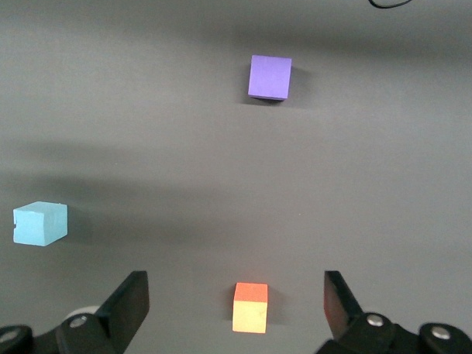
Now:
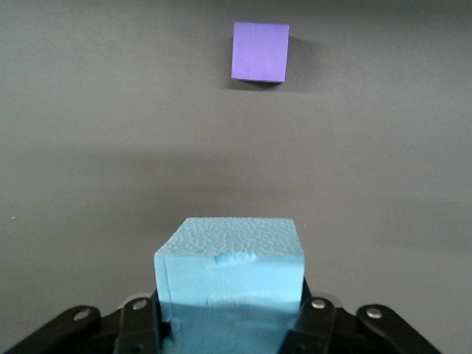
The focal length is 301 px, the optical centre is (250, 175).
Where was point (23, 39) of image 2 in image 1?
[87, 61]
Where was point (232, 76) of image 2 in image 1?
[249, 93]
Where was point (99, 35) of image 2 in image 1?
[146, 59]
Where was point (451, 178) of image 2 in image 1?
[414, 178]
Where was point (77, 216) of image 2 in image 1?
[113, 202]
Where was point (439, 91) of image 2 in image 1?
[402, 110]
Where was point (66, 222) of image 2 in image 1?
[103, 207]
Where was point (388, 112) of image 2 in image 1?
[365, 125]
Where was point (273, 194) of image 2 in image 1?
[275, 187]
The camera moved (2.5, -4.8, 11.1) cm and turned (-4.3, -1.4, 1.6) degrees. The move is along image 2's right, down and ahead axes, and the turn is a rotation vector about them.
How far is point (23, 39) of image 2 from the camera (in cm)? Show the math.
In image 1: (87, 61)
Lens distortion: small
With the camera's turn undone = (87, 61) rotated by (4.3, 1.4, -1.6) degrees = (88, 41)
Parallax in x = 88 - 23 = 65 px
Pixels from centre = 88 - 250 = -162 px
Depth = (focal length * move right - pixels from centre * move ahead) / parallax = (301 * 2.5 - (-162) * 11.1) / 65 = (752.5 - (-1798.2)) / 65 = 2550.7 / 65 = 39.2 cm
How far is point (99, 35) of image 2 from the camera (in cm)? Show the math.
In image 1: (146, 59)
Lens distortion: small
With the camera's turn undone = (146, 59) rotated by (4.3, 1.4, -1.6) degrees = (147, 36)
Parallax in x = 147 - 99 = 48 px
Pixels from centre = 147 - 250 = -103 px
Depth = (focal length * move right - pixels from centre * move ahead) / parallax = (301 * 2.5 - (-103) * 11.1) / 48 = (752.5 - (-1143.3)) / 48 = 1895.8 / 48 = 39.5 cm
